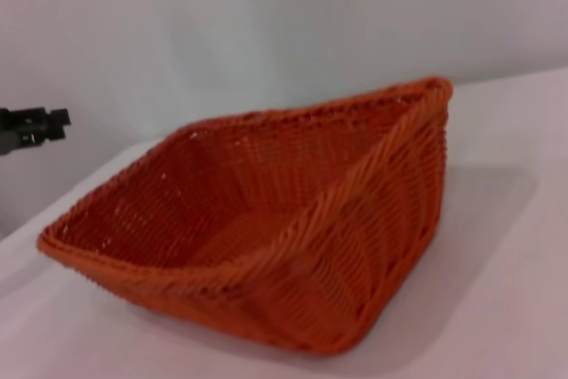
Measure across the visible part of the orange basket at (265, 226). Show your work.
Physical size ≈ 22.7 cm
Edges: (81, 272), (439, 205)
Apparent size = sqrt((439 - 81)^2 + (272 - 205)^2) = 364 px
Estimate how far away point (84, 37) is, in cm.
91.7
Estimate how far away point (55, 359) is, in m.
0.46
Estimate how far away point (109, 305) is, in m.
0.49
